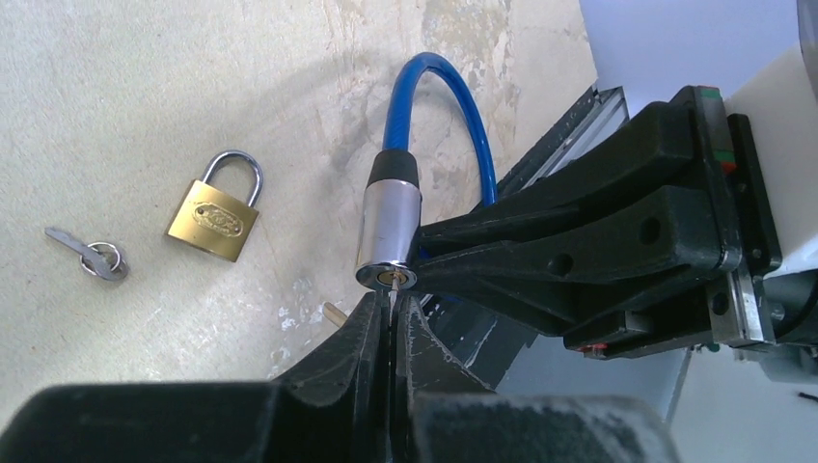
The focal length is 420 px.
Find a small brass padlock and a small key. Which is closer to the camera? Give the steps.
Small brass padlock: at (214, 219), depth: about 21.1 cm
Small key: at (100, 267), depth: about 18.3 cm
Depths: 18.3 < 21.1
Closer to the camera: small key
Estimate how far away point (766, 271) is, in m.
0.11
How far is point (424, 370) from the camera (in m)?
0.08
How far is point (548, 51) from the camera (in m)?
0.48
